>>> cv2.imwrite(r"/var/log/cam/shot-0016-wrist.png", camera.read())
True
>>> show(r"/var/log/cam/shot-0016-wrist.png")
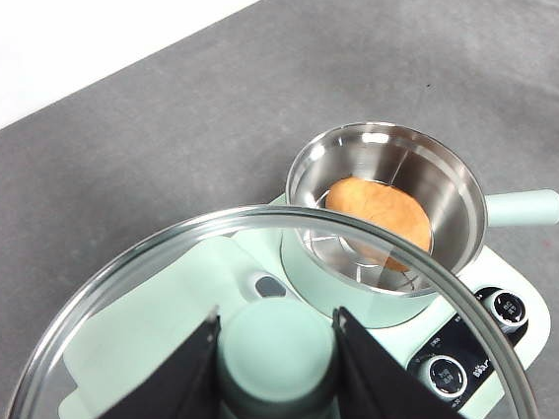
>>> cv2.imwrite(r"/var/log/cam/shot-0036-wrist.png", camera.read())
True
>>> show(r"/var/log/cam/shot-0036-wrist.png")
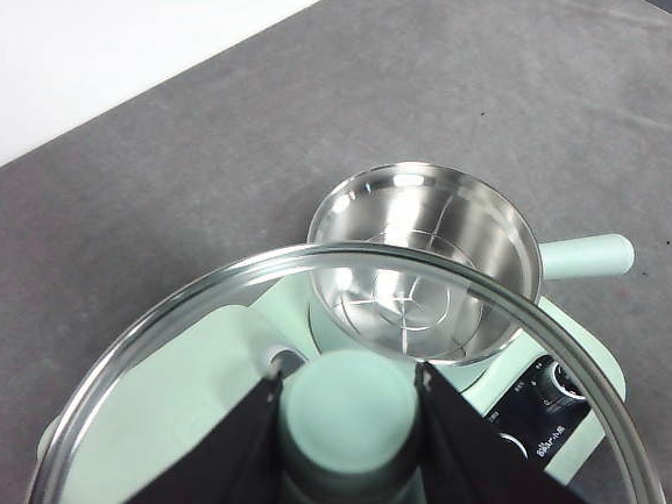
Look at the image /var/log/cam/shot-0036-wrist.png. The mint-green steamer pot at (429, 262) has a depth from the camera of 7 in.
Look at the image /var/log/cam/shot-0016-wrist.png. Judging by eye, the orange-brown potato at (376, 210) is 14 in from the camera.
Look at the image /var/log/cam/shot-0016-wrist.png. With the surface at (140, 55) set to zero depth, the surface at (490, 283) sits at -9 in.
